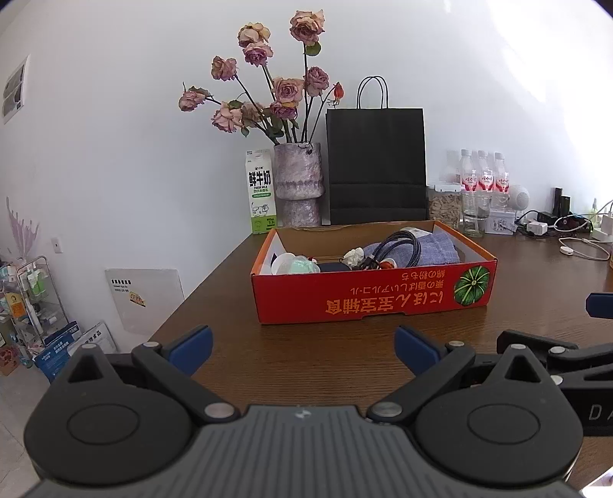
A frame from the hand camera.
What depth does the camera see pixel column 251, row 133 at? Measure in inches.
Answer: It's about 32 in away.
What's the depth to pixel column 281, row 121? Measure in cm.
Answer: Estimated at 66 cm.
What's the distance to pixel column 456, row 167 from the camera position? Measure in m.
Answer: Roughly 0.75 m from the viewpoint.
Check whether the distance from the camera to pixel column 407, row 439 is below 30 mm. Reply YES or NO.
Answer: NO
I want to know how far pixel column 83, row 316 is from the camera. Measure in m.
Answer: Maybe 1.21 m.
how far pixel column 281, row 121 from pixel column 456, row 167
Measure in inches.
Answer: approx 21 in
